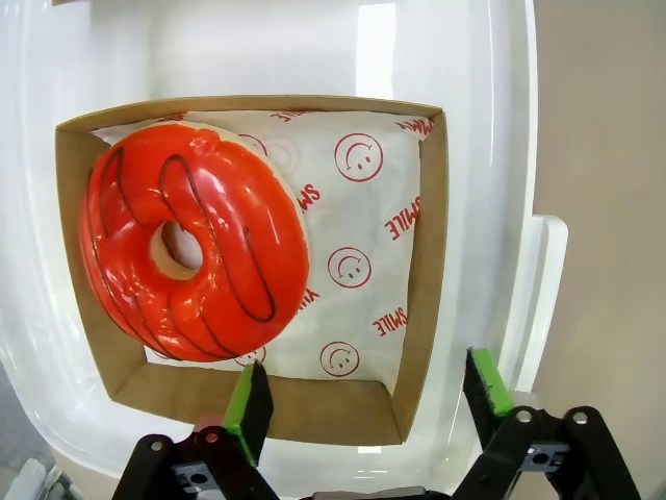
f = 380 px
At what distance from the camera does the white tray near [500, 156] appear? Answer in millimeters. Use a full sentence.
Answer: In camera coordinates, the white tray near [500, 156] has a depth of 140 mm.
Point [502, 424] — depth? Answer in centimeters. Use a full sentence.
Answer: The distance from the camera to point [502, 424] is 9.3 cm.
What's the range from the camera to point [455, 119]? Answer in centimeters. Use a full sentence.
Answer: Point [455, 119] has a depth from the camera of 13.5 cm.
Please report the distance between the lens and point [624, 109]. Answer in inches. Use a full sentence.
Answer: Point [624, 109] is at a depth of 5.5 in.
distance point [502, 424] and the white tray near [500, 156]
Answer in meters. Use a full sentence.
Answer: The distance of point [502, 424] from the white tray near [500, 156] is about 0.103 m.
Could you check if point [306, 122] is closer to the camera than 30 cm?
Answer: Yes.
